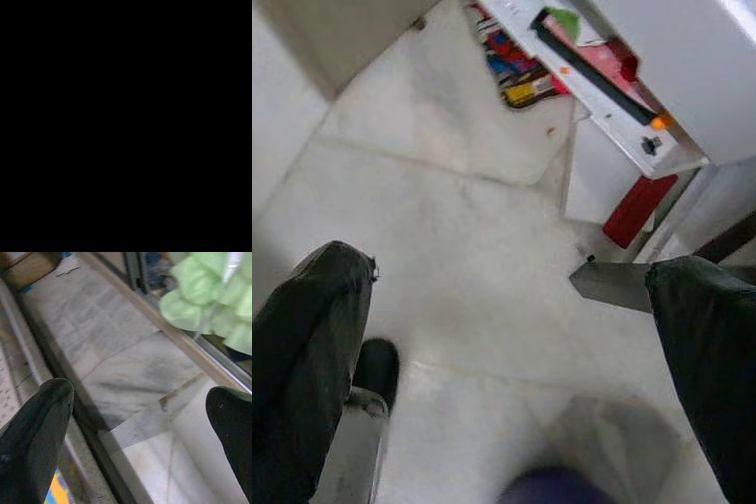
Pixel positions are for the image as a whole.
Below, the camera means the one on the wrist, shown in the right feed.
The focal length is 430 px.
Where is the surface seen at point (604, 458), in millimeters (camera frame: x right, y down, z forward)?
(159, 330, 707)

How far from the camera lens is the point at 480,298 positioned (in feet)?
2.17

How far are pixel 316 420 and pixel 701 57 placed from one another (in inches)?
16.87

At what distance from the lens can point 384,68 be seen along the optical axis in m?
0.62

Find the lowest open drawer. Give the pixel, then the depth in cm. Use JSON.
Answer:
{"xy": [603, 84], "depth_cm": 59.8}

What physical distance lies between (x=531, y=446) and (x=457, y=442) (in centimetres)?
11.7

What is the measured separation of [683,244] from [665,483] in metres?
0.39

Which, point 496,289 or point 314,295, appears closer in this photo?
point 314,295

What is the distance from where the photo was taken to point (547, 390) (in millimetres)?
682

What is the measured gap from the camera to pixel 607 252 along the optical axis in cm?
68.6

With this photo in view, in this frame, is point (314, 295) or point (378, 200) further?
point (378, 200)

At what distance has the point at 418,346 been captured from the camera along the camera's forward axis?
64.9 centimetres

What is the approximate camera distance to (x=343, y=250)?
0.09 meters

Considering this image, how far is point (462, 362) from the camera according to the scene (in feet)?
2.17

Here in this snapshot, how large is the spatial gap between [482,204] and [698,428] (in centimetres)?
57.3

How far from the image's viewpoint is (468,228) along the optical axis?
0.64 meters

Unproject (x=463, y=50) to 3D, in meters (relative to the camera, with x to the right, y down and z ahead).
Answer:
(-0.060, -0.296, 0.631)

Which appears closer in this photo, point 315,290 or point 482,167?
point 315,290
